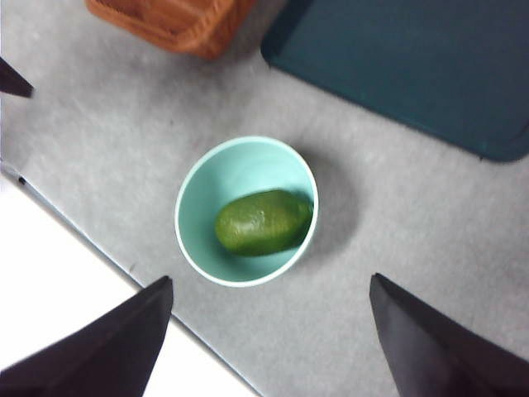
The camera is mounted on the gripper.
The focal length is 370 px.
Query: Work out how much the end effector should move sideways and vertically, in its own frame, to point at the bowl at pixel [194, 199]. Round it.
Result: Move 7 centimeters left and 5 centimeters down.
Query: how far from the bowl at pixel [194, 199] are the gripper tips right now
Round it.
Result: I'd put it at 21 centimeters.
